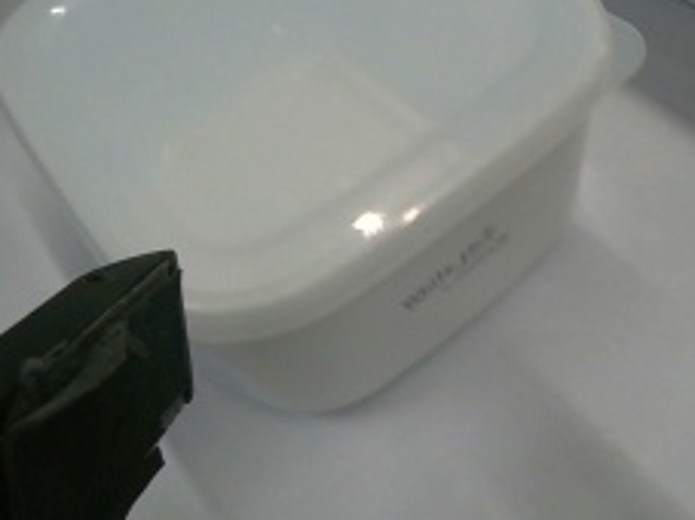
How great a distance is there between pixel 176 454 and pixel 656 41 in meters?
0.194

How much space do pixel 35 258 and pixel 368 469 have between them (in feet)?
0.410

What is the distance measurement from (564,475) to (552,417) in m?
0.014

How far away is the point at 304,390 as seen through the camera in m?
0.161

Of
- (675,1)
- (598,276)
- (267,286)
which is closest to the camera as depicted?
(267,286)

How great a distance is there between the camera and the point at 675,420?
5.86 inches

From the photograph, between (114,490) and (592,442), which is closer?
(114,490)

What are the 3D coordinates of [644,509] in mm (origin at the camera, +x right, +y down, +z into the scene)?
(66, 56, 141)

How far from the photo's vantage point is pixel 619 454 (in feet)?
0.487

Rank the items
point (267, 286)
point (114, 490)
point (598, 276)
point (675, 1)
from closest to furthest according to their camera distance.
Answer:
point (114, 490) < point (267, 286) < point (598, 276) < point (675, 1)

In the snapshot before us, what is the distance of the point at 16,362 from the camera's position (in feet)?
0.222

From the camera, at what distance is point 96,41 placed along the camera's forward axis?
0.528 ft

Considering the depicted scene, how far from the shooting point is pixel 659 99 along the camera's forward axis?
19.8 centimetres

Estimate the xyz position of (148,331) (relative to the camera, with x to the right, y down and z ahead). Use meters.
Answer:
(-0.023, 0.008, 0.082)

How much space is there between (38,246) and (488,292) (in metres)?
0.141

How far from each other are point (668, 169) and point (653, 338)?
0.180 ft

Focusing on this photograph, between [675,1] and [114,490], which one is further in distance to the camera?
[675,1]

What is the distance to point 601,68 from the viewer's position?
0.417ft

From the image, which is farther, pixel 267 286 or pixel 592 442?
pixel 592 442

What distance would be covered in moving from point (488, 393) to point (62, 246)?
0.454 ft

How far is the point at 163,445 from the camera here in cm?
17.6

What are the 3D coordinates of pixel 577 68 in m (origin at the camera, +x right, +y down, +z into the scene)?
(0.046, -0.038, 0.126)

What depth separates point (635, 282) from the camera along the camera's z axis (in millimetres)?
169
